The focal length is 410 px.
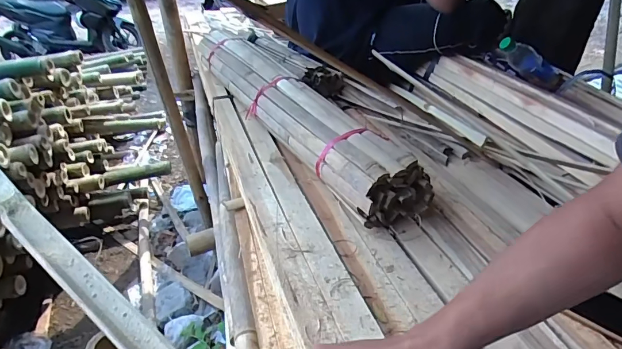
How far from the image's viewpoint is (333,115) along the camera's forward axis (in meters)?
0.820

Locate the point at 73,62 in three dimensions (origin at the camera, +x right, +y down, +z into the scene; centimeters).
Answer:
(-131.1, -62.1, 224.2)

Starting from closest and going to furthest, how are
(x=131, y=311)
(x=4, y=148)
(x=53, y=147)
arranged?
(x=131, y=311) < (x=4, y=148) < (x=53, y=147)

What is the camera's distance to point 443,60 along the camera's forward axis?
1137mm

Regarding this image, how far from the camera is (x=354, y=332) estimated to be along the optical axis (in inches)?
20.12

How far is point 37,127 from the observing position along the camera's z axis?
1550mm

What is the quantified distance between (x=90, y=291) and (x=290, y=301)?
0.832 ft

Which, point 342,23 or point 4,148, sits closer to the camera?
point 342,23

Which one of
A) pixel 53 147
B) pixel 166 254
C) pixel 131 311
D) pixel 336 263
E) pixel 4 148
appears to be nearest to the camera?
pixel 131 311

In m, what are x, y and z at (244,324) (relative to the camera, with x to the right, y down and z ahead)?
(-0.117, 0.261, 0.707)

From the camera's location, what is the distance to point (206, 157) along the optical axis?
1.390 m

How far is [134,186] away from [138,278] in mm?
701

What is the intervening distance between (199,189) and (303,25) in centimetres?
63.0

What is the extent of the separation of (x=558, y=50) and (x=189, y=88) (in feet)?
5.223

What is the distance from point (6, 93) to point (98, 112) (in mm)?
703

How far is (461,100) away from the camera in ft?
3.497

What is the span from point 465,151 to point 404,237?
0.317m

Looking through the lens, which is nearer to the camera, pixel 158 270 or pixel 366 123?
pixel 366 123

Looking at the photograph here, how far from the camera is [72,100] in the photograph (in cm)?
202.2

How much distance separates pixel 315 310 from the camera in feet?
1.775

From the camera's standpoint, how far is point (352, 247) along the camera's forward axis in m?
0.670

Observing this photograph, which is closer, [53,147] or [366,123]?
[366,123]

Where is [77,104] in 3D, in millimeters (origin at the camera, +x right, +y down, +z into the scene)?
(-1175, -354, 2038)
